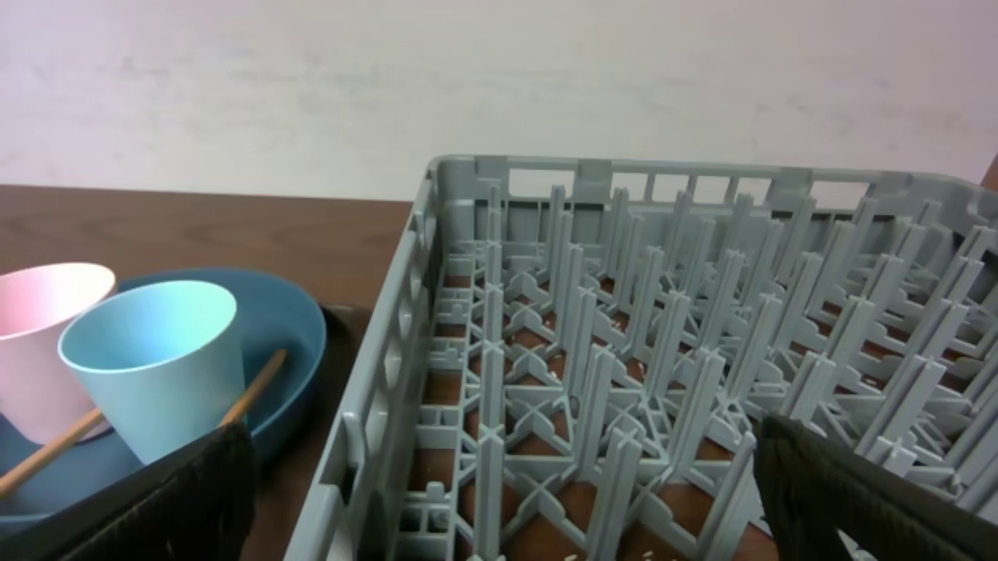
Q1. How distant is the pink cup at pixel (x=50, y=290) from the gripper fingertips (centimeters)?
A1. Close to 33 cm.

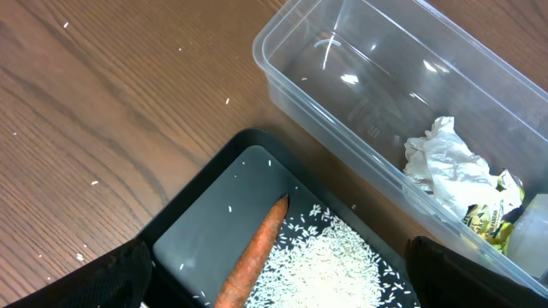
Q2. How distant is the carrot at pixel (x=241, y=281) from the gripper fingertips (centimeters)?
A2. Close to 19 cm.

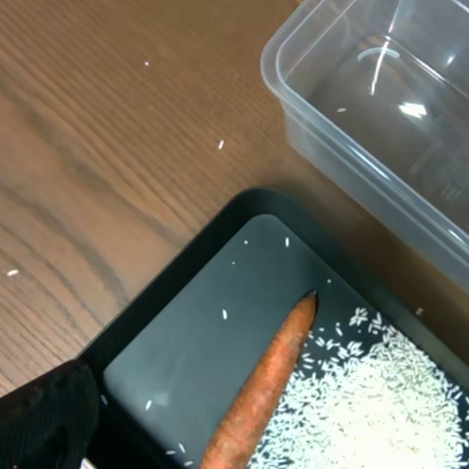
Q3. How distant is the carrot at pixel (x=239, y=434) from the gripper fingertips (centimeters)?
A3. Close to 19 cm.

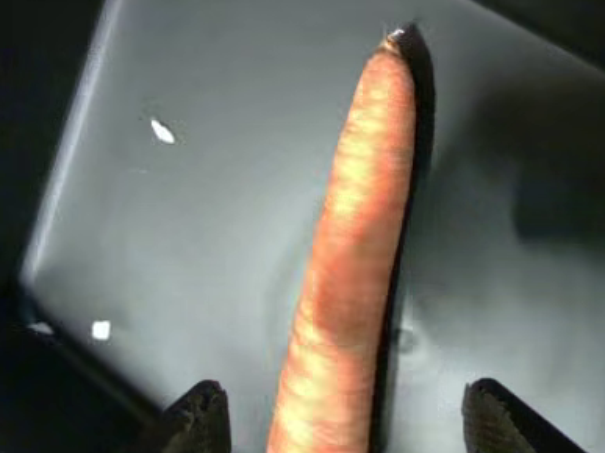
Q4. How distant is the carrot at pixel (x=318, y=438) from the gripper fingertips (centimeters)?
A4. Close to 4 cm.

